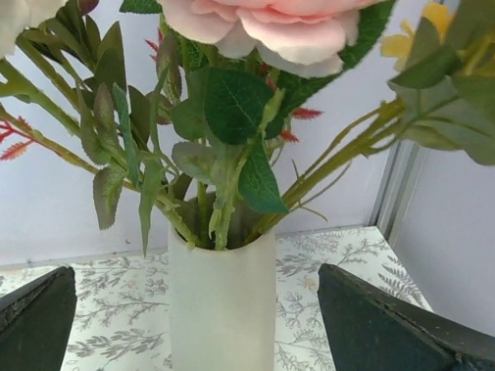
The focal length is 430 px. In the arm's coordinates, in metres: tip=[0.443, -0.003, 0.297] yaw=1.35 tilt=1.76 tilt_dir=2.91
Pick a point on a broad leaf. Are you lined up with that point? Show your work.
Broad leaf: at (259, 190)
Spot straight below the gripper: below the image
Gap right in the image ≈ 0.027 m
Gap up in the image ≈ 0.045 m
Image right, in the arm's axes = (cos(yaw), sin(yaw)) = (cos(1.35), sin(1.35)) = (0.219, 0.976)
Image up, in the arm's axes = (-sin(yaw), cos(yaw)) = (-0.976, 0.219)
Move = gap right × image right + gap up × image up = 0.027 × (0.219, 0.976) + 0.045 × (-0.976, 0.219) = (-0.038, 0.036) m
Goal = tip + move = (0.443, -0.003) + (-0.038, 0.036) = (0.405, 0.033) m
Length of the move = √((-0.038)² + 0.036²) = 0.052 m
Lined up (within 0.02 m)? 0.052 ≥ 0.02, so no
